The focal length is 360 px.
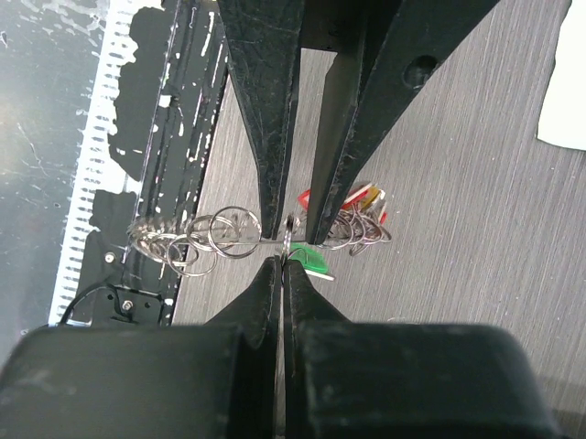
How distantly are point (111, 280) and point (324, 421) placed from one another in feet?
1.342

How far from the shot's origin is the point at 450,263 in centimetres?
40.6

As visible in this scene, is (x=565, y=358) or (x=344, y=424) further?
(x=565, y=358)

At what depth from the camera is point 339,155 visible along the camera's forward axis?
0.114 metres

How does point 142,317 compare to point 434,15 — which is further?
point 142,317

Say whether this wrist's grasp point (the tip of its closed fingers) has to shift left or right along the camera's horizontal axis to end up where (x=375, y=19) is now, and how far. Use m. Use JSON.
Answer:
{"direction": "right", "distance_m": 0.024}

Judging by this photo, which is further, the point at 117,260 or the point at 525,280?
the point at 525,280

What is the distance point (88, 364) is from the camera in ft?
0.106

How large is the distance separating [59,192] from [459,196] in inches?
17.02

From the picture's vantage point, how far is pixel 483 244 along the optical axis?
40.6 centimetres

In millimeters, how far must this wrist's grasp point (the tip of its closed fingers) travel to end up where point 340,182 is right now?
46

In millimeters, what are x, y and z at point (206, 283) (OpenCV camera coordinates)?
(-90, 66, 395)

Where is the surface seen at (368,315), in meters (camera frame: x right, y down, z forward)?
(0.091, 0.105, 0.407)

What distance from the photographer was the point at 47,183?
0.375 metres

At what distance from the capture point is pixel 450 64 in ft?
1.263

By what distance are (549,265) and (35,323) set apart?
1.912 ft

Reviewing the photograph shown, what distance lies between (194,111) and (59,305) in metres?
0.256

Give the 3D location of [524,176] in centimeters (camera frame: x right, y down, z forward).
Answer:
(26.5, -5.2, 40.0)

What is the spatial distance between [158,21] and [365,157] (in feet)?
1.144

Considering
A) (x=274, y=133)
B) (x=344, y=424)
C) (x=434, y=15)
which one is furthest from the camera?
(x=274, y=133)

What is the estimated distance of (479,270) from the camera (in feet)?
1.339

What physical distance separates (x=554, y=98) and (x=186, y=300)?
46.1 centimetres

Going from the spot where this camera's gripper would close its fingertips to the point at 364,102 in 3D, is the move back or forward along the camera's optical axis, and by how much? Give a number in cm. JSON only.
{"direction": "back", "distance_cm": 5.0}

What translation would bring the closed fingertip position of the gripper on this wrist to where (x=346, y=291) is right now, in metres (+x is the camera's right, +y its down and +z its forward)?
(0.068, 0.058, 0.254)

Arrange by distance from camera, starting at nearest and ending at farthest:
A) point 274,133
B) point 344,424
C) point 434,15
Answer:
point 344,424 < point 434,15 < point 274,133

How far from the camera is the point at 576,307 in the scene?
1.370ft

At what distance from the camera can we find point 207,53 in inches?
14.63
